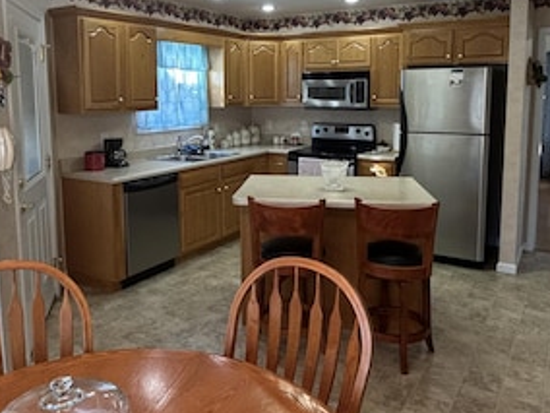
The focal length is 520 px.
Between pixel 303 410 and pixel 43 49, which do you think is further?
pixel 43 49

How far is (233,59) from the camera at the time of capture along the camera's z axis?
5160 millimetres

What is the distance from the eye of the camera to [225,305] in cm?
369

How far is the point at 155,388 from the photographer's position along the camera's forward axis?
1.38 metres

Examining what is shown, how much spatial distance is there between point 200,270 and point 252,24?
2.75 metres

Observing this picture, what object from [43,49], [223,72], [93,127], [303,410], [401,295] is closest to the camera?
[303,410]

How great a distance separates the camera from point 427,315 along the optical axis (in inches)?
120

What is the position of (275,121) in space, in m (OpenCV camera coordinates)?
(0.00, -1.02, 5.96)

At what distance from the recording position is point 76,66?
365 centimetres

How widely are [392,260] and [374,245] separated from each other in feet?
0.57

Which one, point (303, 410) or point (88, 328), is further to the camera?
point (88, 328)

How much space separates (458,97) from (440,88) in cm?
16

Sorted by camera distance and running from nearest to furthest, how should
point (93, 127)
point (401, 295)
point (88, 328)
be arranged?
point (88, 328), point (401, 295), point (93, 127)

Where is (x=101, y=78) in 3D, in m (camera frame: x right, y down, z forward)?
(-1.32, -0.98, 3.80)

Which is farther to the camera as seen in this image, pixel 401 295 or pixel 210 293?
pixel 210 293

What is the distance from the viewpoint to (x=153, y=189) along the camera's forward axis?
13.2ft

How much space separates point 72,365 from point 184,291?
8.04 feet

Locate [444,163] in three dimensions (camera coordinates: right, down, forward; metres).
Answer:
(1.39, -0.38, 4.32)

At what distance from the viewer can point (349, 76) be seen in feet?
16.3

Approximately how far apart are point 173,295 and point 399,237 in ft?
6.10

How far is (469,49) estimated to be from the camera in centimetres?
419

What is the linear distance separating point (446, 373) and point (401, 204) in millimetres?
903

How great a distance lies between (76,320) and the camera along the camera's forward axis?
3.53 m
